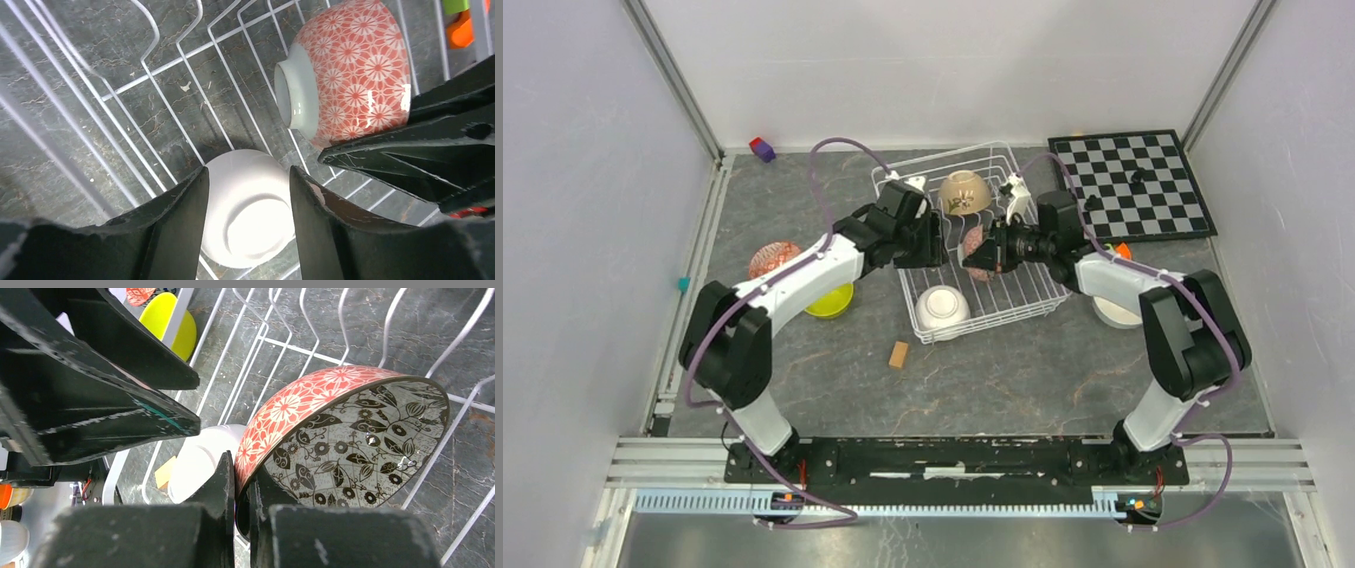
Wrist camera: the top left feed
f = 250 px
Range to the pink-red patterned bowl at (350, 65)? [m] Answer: 0.137 meters
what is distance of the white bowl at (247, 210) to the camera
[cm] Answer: 19.4 centimeters
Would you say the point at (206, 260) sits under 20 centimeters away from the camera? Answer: No
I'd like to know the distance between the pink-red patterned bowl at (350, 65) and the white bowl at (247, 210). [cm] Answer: 12.4 centimeters
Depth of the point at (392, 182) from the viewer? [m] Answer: 0.164 meters
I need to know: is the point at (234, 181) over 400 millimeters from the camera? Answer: No
